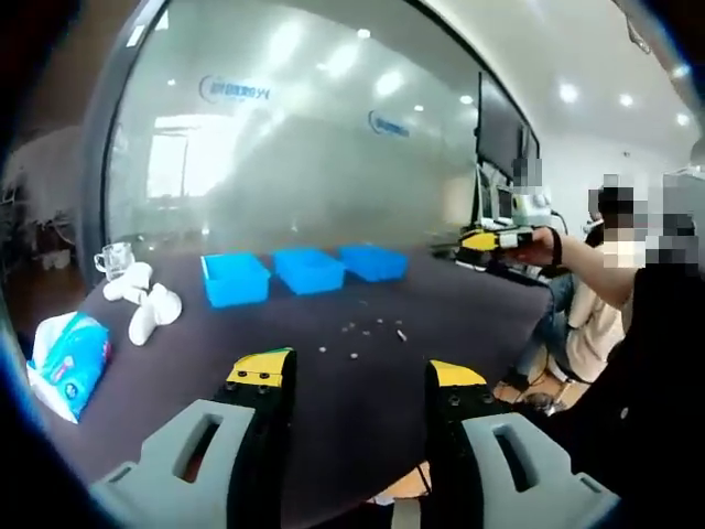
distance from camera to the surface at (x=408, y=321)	0.39 m.
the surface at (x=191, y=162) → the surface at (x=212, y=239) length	0.25 m.
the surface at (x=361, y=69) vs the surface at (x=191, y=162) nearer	The surface at (x=191, y=162).
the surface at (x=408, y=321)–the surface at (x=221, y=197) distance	0.61 m.
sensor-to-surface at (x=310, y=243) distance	0.82 m.
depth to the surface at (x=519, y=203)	0.35 m.
